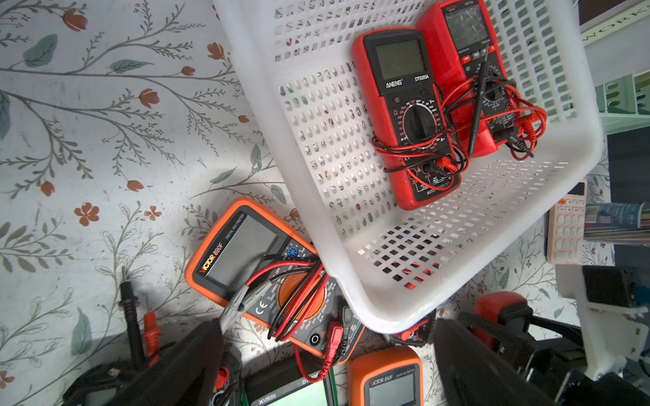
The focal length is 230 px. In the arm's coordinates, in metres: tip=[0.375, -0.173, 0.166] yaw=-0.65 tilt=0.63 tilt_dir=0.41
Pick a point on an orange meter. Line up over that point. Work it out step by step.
Orange meter: at (258, 265)
Spot straight below the gripper: (284, 277)
Gap right in the image ≈ -0.020 m
Gap up in the image ≈ 0.008 m
Image right, in the arm's axes = (cos(yaw), sin(yaw)) = (cos(-0.65), sin(-0.65)) = (0.796, -0.605)
Image up, in the arm's axes = (-sin(yaw), cos(yaw)) = (0.605, 0.796)
Move = gap right * image right + gap up * image up = -0.020 * (0.796, -0.605) + 0.008 * (0.605, 0.796) = (-0.011, 0.018) m
Target = tip + move = (0.375, -0.173) + (-0.011, 0.018) = (0.364, -0.155) m
Length of the move = sqrt((-0.011)^2 + 0.018^2) = 0.021 m
Lined up before moving (within 0.02 m)? 0.021 >= 0.02, so no
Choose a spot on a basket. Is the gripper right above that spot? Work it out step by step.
Basket: at (253, 91)
Spot straight below the gripper: (284, 277)
Gap right in the image ≈ -0.029 m
Gap up in the image ≈ 0.114 m
Image right, in the arm's axes = (cos(yaw), sin(yaw)) = (cos(-0.65), sin(-0.65)) = (0.796, -0.605)
Image up, in the arm's axes = (-sin(yaw), cos(yaw)) = (0.605, 0.796)
Move = gap right * image right + gap up * image up = -0.029 * (0.796, -0.605) + 0.114 * (0.605, 0.796) = (0.046, 0.108) m
Target = tip + move = (0.375, -0.173) + (0.046, 0.108) = (0.421, -0.065) m
Length of the move = sqrt(0.046^2 + 0.108^2) = 0.117 m
Lined up (within 0.02 m)? 0.117 >= 0.02, so no
